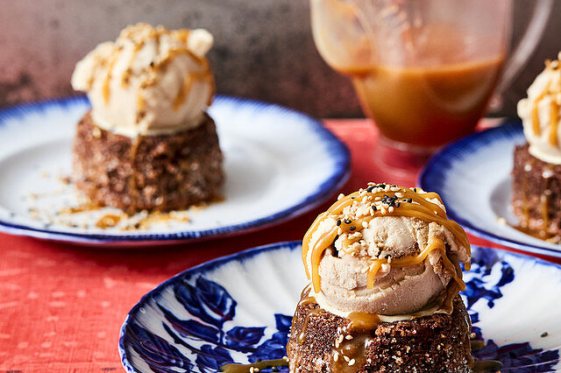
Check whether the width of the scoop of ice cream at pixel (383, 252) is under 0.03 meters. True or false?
false

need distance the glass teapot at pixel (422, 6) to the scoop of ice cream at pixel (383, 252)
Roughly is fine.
roughly 0.27 meters

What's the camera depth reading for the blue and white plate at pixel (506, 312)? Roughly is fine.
roughly 0.69 meters

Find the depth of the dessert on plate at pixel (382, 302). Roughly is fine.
roughly 0.63 meters

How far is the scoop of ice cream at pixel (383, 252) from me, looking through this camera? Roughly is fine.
roughly 0.63 meters

